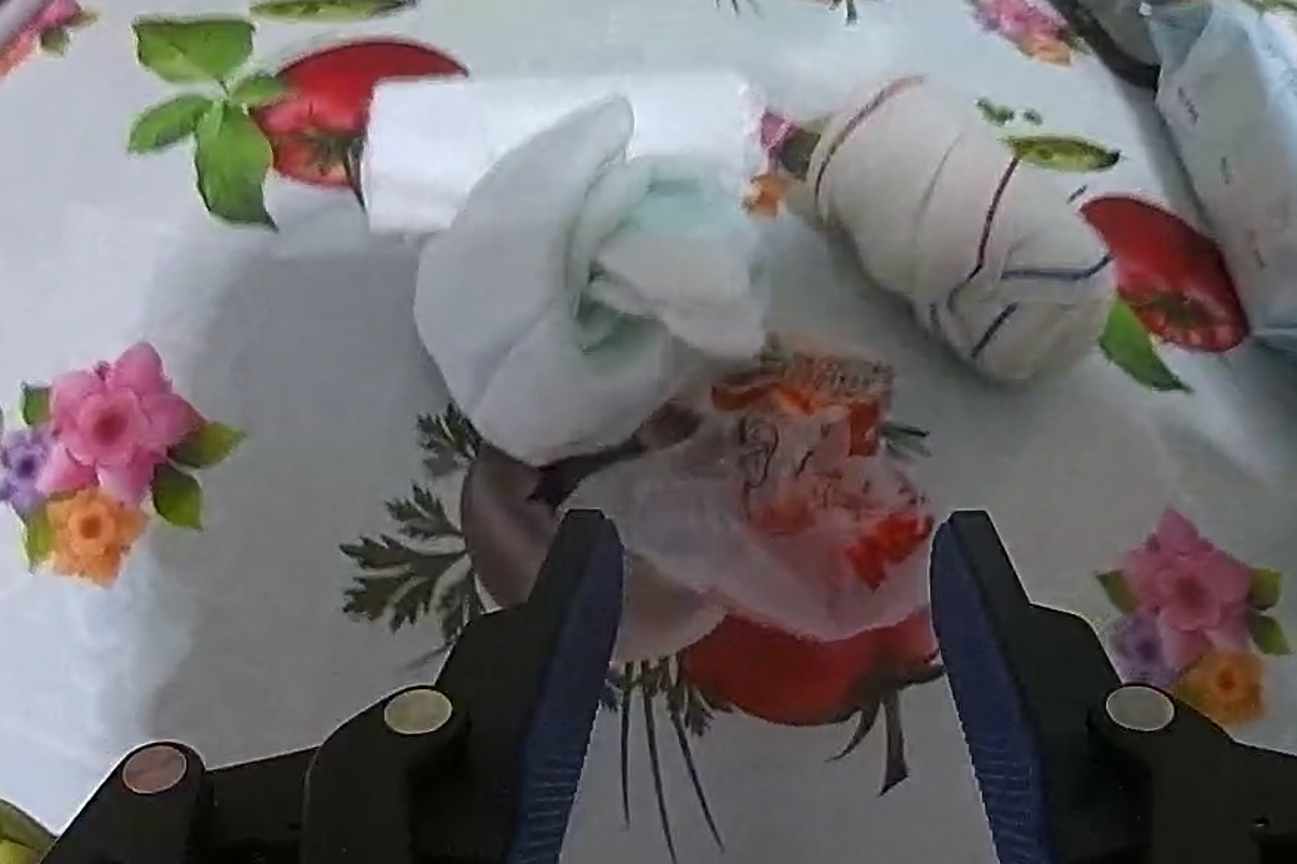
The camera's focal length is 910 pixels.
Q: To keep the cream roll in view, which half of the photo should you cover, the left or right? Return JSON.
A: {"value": "left"}
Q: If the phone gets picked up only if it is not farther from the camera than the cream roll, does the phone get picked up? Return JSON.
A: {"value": "no"}
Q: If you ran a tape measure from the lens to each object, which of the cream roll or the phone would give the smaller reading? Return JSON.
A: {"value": "the cream roll"}
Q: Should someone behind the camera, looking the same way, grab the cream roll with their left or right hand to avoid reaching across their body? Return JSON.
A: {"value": "right"}
